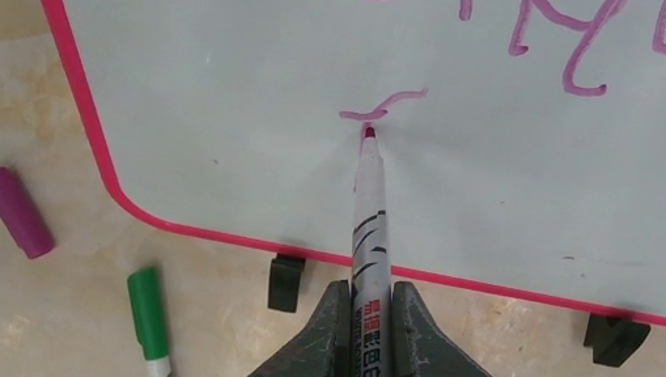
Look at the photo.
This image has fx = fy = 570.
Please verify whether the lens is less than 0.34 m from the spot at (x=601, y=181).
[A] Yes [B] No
A

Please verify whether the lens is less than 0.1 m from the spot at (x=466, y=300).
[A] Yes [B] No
B

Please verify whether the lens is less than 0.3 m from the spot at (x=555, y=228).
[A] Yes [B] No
A

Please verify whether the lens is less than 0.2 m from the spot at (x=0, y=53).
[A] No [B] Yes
A

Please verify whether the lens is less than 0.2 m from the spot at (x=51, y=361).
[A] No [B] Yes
A

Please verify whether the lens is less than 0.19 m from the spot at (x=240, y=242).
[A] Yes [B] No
B

